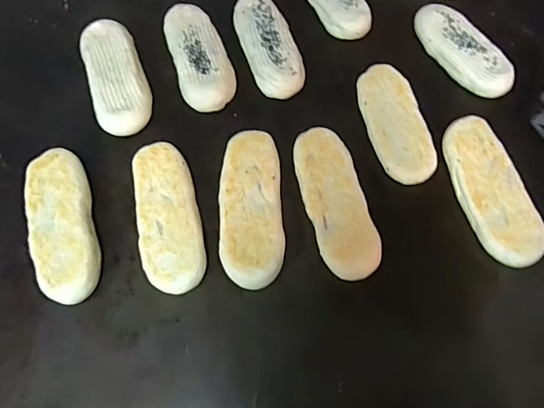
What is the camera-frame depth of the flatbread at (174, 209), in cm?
46.2
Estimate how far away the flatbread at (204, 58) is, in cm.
54.8
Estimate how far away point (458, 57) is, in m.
0.554
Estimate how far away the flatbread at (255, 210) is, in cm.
46.5
